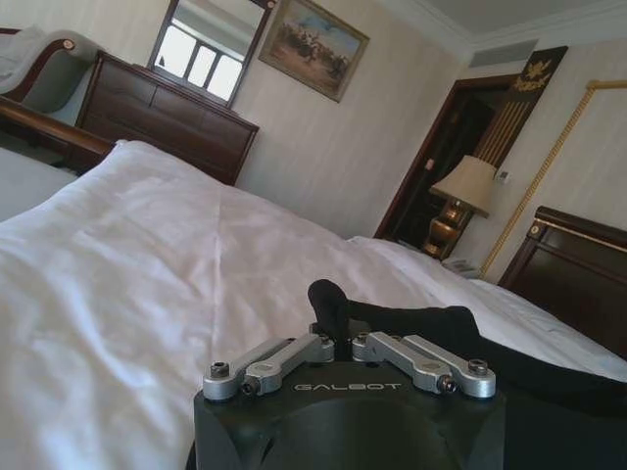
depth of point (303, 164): 361 centimeters
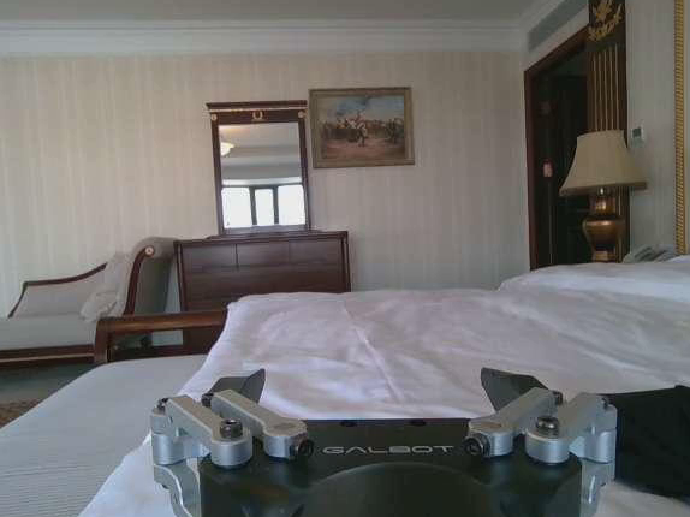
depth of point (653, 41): 250 centimeters
